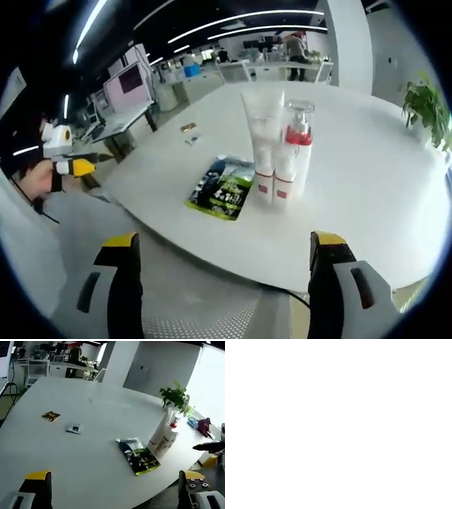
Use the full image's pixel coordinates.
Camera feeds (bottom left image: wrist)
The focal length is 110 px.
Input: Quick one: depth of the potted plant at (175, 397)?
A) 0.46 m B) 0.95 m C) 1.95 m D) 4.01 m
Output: B)
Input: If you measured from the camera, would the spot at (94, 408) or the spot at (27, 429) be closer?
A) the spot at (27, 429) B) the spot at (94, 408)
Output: A)
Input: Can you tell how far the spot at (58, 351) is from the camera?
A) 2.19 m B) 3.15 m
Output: B)
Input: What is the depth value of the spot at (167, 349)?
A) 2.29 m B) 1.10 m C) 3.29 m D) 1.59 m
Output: A)
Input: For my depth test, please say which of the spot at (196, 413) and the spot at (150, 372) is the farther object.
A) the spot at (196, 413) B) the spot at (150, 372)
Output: B)
